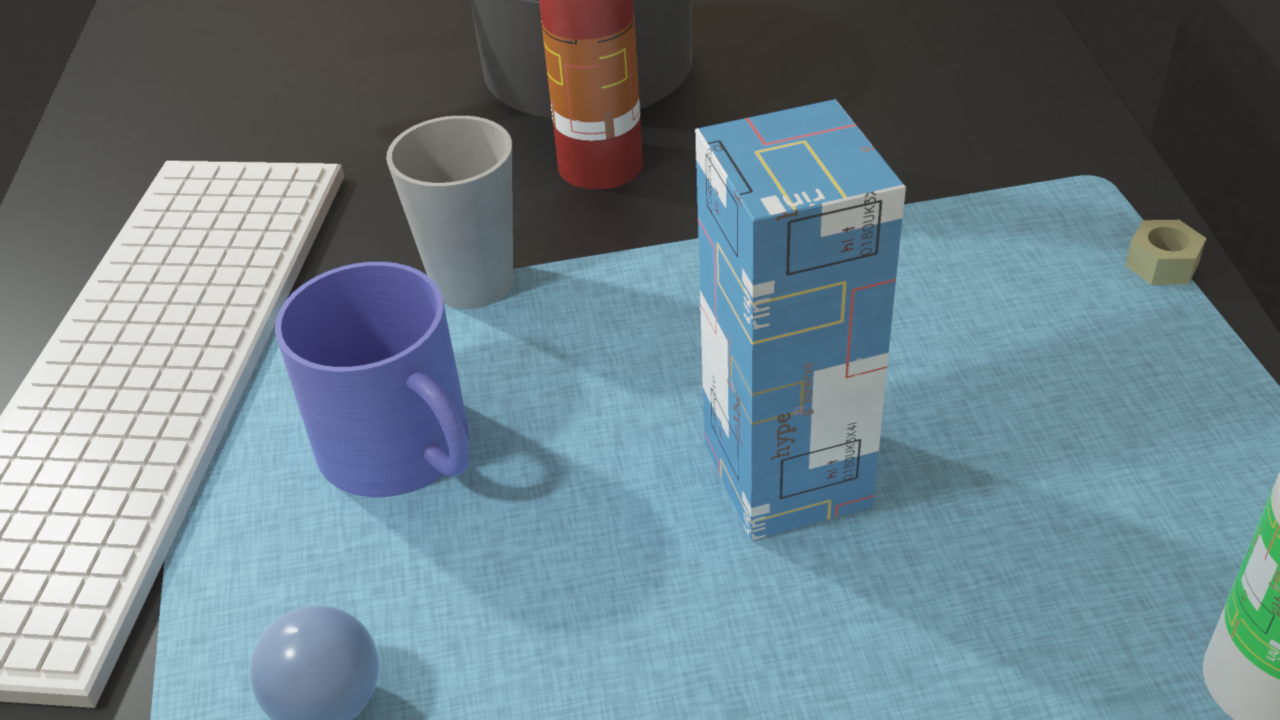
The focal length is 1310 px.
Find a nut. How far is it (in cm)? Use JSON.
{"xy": [1165, 252], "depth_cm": 79.1}
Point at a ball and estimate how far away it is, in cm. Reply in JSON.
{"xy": [314, 665], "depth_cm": 56.7}
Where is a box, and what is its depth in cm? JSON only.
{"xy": [795, 311], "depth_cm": 57.4}
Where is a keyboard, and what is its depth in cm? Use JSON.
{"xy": [138, 410], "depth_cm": 74.6}
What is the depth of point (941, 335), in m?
0.778
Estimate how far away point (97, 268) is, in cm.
85.0
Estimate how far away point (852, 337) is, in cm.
59.5
